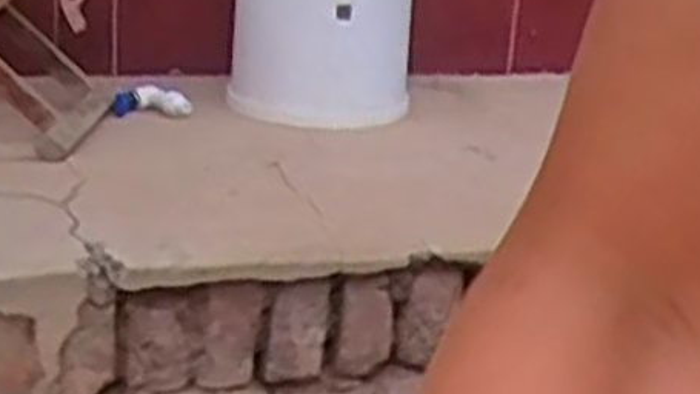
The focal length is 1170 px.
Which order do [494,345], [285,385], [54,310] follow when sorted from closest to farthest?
1. [494,345]
2. [54,310]
3. [285,385]

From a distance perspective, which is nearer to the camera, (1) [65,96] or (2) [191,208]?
(2) [191,208]

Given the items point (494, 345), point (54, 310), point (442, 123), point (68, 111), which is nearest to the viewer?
point (494, 345)

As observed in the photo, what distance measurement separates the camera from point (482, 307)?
0.287 meters

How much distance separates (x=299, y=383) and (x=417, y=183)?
0.377 meters

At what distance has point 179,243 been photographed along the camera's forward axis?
3.498 ft

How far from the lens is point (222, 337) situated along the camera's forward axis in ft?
3.553

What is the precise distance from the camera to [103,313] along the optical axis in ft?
3.390

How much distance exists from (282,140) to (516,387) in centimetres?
114.4

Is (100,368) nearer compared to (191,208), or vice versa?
(100,368)

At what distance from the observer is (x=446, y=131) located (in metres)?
1.550

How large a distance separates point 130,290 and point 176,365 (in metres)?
0.102

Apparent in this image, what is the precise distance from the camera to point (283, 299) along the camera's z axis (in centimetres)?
107.8

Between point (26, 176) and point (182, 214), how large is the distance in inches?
7.60

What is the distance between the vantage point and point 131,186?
3.958 feet

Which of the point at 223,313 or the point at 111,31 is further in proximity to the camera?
the point at 111,31

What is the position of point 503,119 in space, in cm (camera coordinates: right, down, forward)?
(20.7, -10.5, 157.3)

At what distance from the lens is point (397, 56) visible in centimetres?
156.1

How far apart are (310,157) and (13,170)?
0.331 metres

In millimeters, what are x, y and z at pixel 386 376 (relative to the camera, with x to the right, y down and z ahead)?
(37, 179, 1173)

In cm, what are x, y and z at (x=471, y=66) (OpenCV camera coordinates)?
(18.6, -19.9, 178.4)

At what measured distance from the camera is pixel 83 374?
1.045m

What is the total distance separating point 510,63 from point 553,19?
11.6cm
